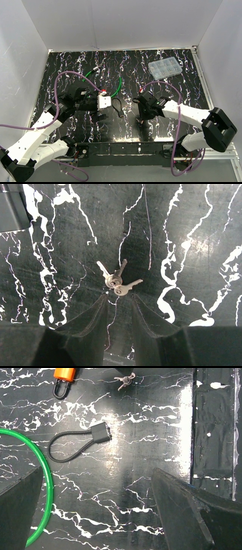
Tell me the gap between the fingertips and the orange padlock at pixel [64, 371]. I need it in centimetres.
29.9
